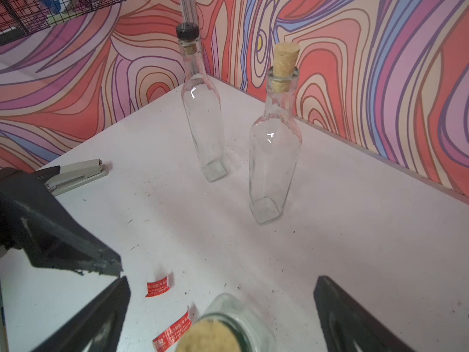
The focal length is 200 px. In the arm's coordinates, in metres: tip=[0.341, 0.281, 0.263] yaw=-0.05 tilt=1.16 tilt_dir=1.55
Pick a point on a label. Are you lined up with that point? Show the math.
Label: pixel (165, 340)
Going straight down, the gripper lands at: (235, 331)
Error right in the picture: about -0.103 m
Error up in the picture: about -0.010 m
Picture right, in the arm's axes = (cos(yaw), sin(yaw)) = (cos(-0.05), sin(-0.05)) = (0.999, -0.050)
Picture up, in the arm's axes = (-sin(yaw), cos(yaw)) = (0.050, 0.999)
Move = error right * picture right + error up * picture up = -0.103 * (0.999, -0.050) + (-0.010) * (0.050, 0.999) = (-0.103, -0.005) m
New position = tip + move = (0.341, 0.281) + (-0.103, -0.005) = (0.238, 0.276) m
Length of the move = sqrt((-0.103)^2 + (-0.005)^2) = 0.103 m
Lined up (within 0.02 m)? 0.103 >= 0.02, so no
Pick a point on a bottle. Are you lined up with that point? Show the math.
Bottle: pixel (200, 97)
Going straight down, the gripper lands at: (235, 331)
Error right in the picture: about -0.040 m
Error up in the picture: about 0.257 m
Picture right, in the arm's axes = (cos(yaw), sin(yaw)) = (cos(-0.05), sin(-0.05)) = (0.999, -0.050)
Picture up, in the arm's axes = (-sin(yaw), cos(yaw)) = (0.050, 0.999)
Move = error right * picture right + error up * picture up = -0.040 * (0.999, -0.050) + 0.257 * (0.050, 0.999) = (-0.027, 0.259) m
New position = tip + move = (0.341, 0.281) + (-0.027, 0.259) = (0.314, 0.540) m
Length of the move = sqrt((-0.027)^2 + 0.259^2) = 0.260 m
Lined up (within 0.02 m)? 0.260 >= 0.02, so no
